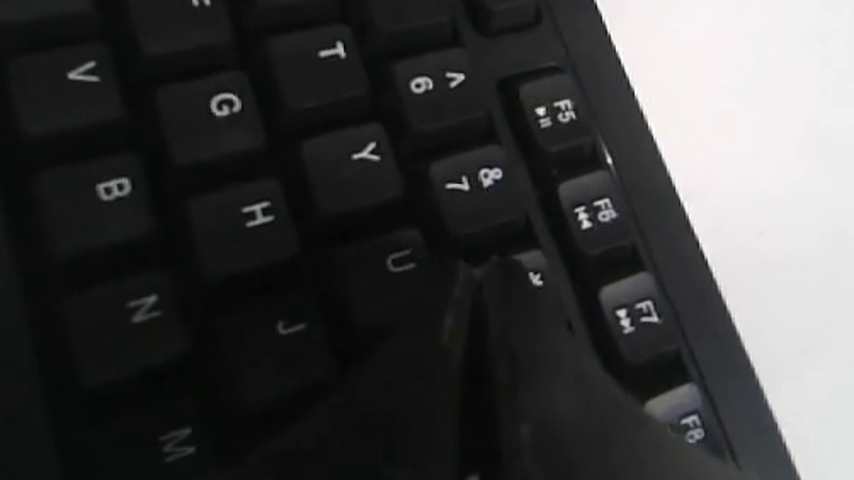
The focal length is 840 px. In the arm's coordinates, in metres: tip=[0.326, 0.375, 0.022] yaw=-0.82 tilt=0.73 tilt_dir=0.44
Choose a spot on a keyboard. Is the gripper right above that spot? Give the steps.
Keyboard: pixel (228, 11)
Where the gripper would land: (449, 369)
Offset right in the picture ≈ -0.039 m
Offset up in the picture ≈ 0.057 m
Picture right, in the arm's axes = (cos(yaw), sin(yaw)) = (cos(-0.82), sin(-0.82)) = (0.682, -0.731)
Picture up, in the arm's axes = (-sin(yaw), cos(yaw)) = (0.731, 0.682)
Move = offset right × picture right + offset up × picture up = -0.039 × (0.682, -0.731) + 0.057 × (0.731, 0.682) = (0.015, 0.067) m
Target = tip + move = (0.326, 0.375) + (0.015, 0.067) = (0.341, 0.442) m
Distance to move = √(0.015² + 0.067²) = 0.069 m
Lined up (within 0.02 m)? 0.069 ≥ 0.02, so no
